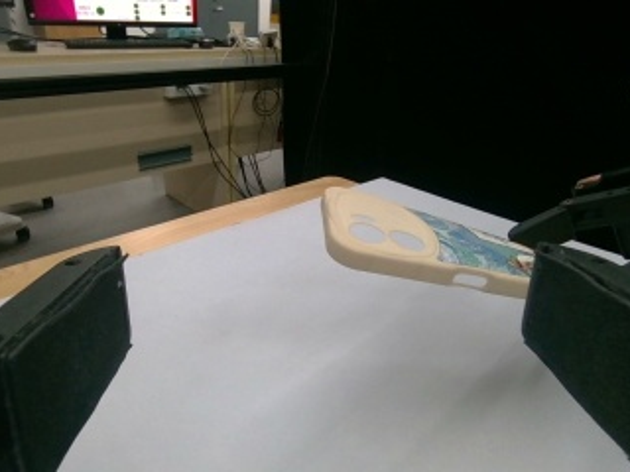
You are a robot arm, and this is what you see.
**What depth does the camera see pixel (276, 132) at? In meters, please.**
1.854 m or so.

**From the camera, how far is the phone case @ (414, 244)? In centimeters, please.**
That's 22.1 cm.

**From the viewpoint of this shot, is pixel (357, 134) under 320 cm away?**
yes

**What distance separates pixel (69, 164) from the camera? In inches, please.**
Pixel (69, 164) sits about 51.4 in away.

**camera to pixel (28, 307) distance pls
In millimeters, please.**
63 mm.

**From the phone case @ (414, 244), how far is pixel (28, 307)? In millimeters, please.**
Estimated: 185 mm.

